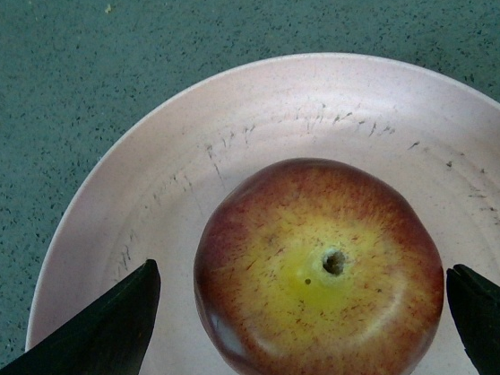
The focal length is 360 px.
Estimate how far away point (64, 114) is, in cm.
22.4
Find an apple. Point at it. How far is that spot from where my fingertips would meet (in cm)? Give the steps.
Where the fingertips would meet: at (298, 275), depth: about 10.2 cm
Apple: at (318, 271), depth: about 8.7 cm
Forward = object depth - fingertip depth = 8.7 - 10.2 = -1.5 cm
Right of the fingertips: about 0.4 cm
Down from the fingertips: about -0.4 cm
Straight-line distance = sqrt(forward^2 + right^2 + down^2) = sqrt((-1.5)^2 + 0.4^2 + (-0.4)^2) = 1.6 cm
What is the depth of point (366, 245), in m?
0.086
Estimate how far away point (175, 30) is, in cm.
24.3
